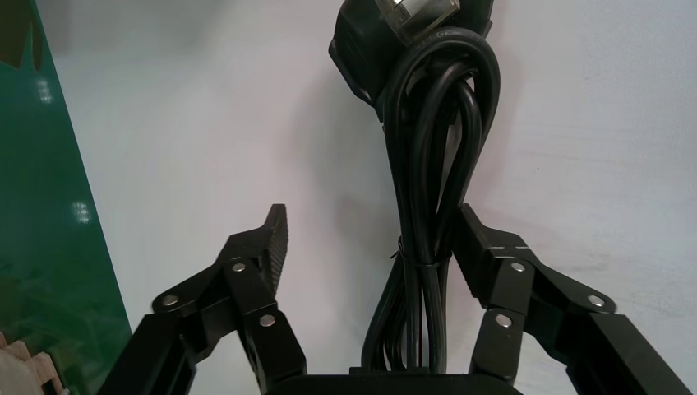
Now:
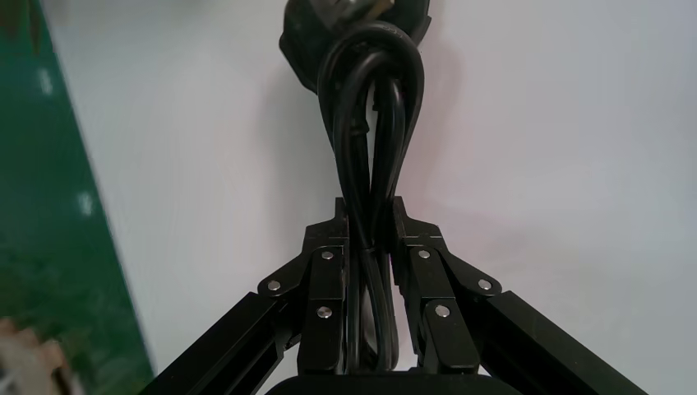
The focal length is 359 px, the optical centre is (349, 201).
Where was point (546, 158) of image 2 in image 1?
hidden
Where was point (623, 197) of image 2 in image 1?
hidden
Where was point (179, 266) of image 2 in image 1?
hidden
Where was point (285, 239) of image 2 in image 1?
hidden
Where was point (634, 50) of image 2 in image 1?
[563, 169]
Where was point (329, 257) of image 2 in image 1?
on the gripper
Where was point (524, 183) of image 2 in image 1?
hidden
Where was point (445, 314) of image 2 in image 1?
on the gripper
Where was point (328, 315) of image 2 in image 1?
on the gripper
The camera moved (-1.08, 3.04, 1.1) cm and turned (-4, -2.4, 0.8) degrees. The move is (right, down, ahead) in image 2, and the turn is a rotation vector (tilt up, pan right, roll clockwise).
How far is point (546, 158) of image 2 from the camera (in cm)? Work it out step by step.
In image 1: hidden, so can't triangulate
Depth ≈ 15.5 cm
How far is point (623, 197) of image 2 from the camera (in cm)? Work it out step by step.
In image 1: hidden, so can't triangulate
Depth ≈ 14.8 cm
